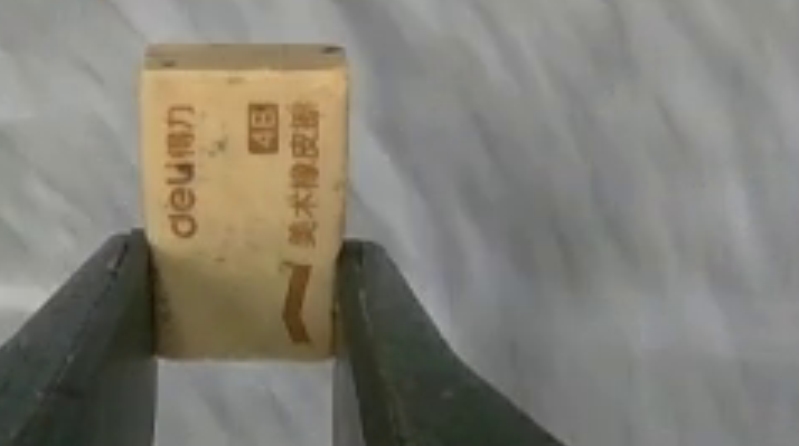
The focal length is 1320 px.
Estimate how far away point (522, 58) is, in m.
0.236
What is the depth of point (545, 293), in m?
0.245
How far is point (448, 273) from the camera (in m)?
0.246
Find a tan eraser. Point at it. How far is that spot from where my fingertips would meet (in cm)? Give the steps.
Where the fingertips would meet: pixel (243, 267), depth: about 14.9 cm
Tan eraser: pixel (250, 169), depth: about 13.6 cm
Forward = object depth - fingertip depth = 13.6 - 14.9 = -1.3 cm
Right of the fingertips: about 0.1 cm
Down from the fingertips: about -1.2 cm
Total distance = sqrt(forward^2 + right^2 + down^2) = sqrt((-1.3)^2 + 0.1^2 + (-1.2)^2) = 1.8 cm
